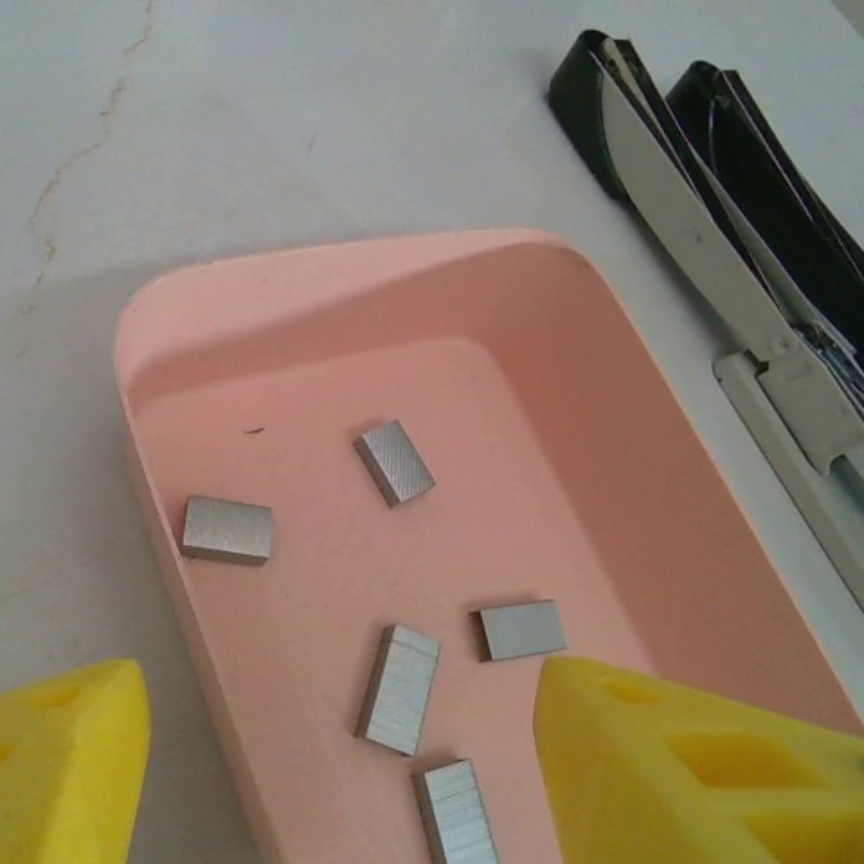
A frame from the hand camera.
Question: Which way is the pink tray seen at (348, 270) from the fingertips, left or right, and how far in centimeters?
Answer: 0.2 centimeters to the right.

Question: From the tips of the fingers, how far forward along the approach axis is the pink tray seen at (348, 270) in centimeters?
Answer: 9.3 centimeters.

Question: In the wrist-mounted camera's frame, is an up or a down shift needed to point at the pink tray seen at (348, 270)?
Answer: Up.

